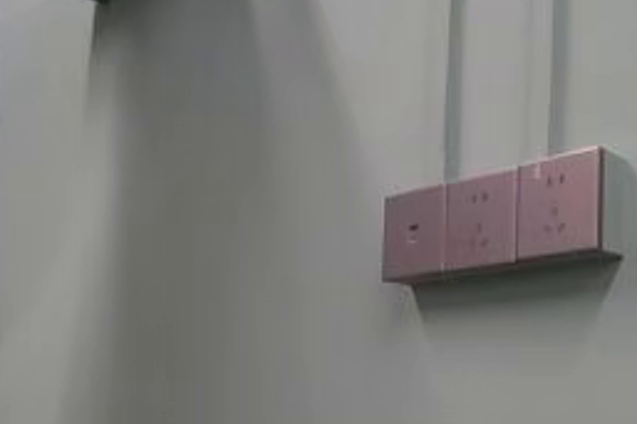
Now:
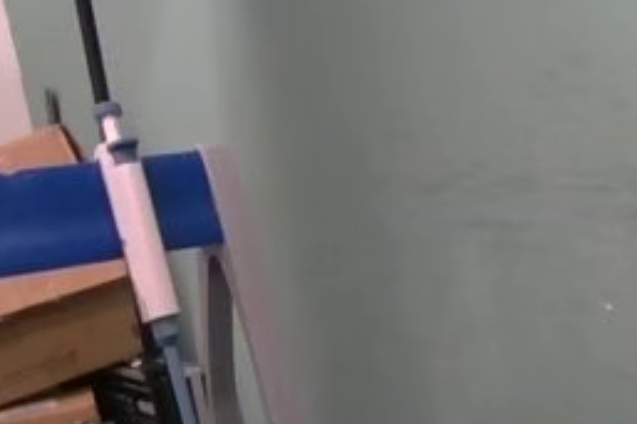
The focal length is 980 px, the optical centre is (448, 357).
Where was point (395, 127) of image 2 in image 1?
out of view
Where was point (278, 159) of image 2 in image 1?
out of view
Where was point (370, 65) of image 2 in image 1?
[220, 415]
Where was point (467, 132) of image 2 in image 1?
out of view
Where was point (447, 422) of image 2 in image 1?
out of view
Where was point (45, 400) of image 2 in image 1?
out of view
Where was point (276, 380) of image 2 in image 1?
out of view
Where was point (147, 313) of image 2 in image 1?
out of view
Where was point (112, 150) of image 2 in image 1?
out of view
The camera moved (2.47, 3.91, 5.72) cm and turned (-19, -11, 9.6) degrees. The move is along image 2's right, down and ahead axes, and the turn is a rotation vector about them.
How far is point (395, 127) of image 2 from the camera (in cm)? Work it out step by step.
Match in image 1: out of view, so can't triangulate
Depth ≈ 116.0 cm
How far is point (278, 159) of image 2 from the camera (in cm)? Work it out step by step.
Match in image 1: out of view, so can't triangulate
Depth ≈ 143.0 cm
